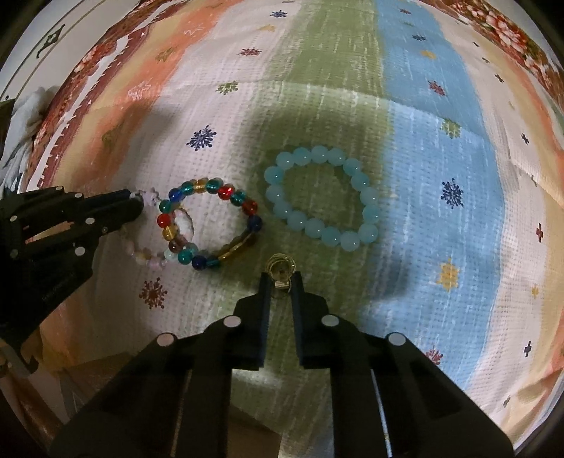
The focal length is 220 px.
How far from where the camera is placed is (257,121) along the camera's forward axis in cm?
14.3

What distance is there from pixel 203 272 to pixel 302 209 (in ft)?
0.238

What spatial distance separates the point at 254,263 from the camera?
12.5 centimetres

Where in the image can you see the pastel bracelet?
[140, 256]

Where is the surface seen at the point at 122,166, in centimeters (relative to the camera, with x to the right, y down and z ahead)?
(-14.5, -5.6, 15.2)

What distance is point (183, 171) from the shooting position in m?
0.141

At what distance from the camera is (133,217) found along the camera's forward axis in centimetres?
13.4

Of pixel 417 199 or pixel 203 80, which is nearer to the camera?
pixel 417 199

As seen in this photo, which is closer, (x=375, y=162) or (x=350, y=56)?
(x=375, y=162)

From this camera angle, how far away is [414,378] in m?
0.045

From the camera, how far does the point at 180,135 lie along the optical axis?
14.9 cm

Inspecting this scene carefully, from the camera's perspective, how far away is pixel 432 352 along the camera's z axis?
0.318ft

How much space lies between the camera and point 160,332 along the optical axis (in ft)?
0.393

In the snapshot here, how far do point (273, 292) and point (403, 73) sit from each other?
218 millimetres

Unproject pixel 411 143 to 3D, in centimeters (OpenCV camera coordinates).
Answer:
(9.3, -6.1, 12.7)

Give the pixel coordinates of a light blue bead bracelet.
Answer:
[322, 196]

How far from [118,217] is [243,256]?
9.4 centimetres

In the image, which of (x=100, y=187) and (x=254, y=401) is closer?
(x=254, y=401)

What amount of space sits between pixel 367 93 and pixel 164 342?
0.200 m
